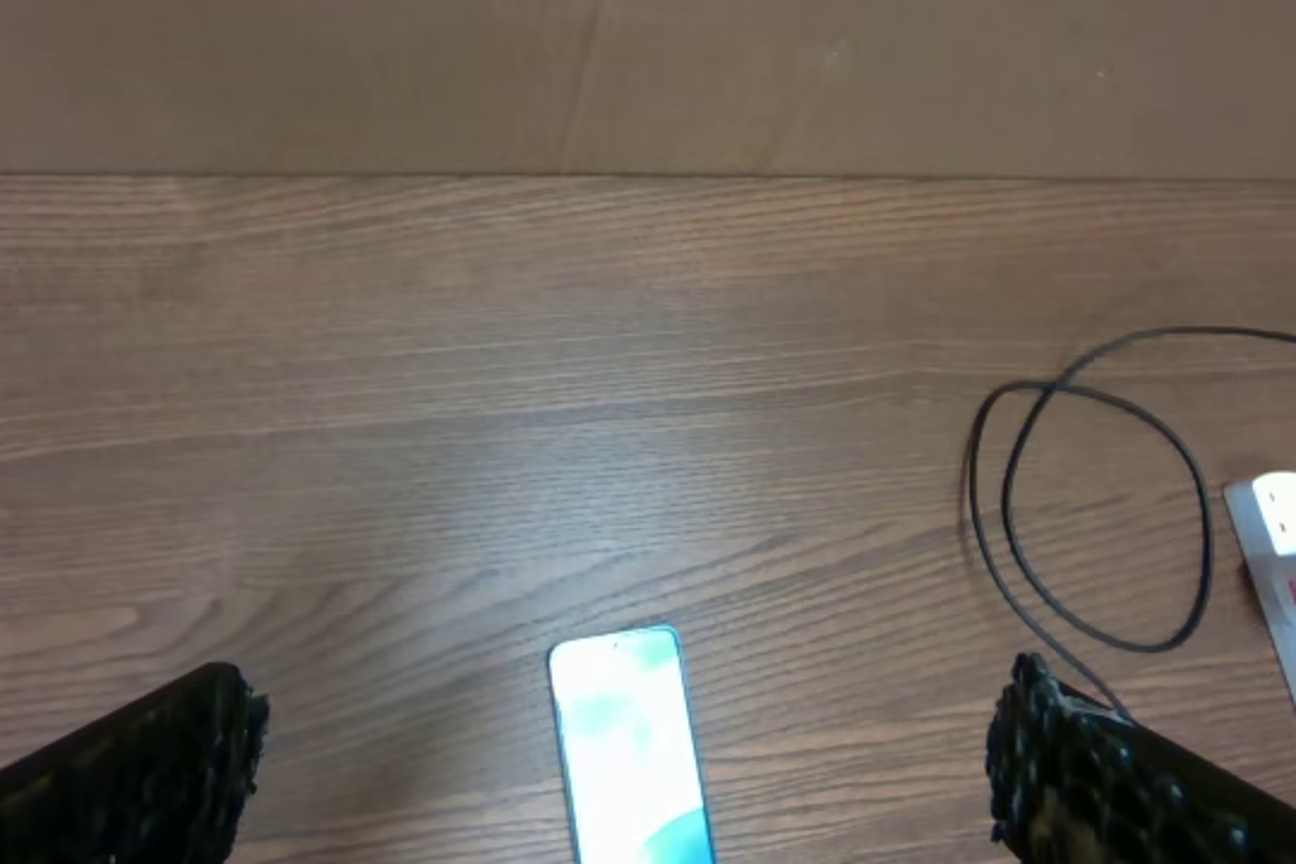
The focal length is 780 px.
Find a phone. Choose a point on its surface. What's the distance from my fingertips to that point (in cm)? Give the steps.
Where the fingertips would meet: at (628, 709), depth ≈ 9.5 cm
Phone: at (615, 673), depth ≈ 44.3 cm
Forward = object depth - fingertip depth = 44.3 - 9.5 = 34.8 cm
Right of the fingertips ≈ -1.1 cm
Down from the fingertips ≈ 10.2 cm
Straight-line distance = √(forward² + right² + down²) = √(34.8² + (-1.1)² + 10.2²) = 36.3 cm
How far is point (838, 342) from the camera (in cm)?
54.2
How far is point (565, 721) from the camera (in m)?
0.432
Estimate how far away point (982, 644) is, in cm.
50.6
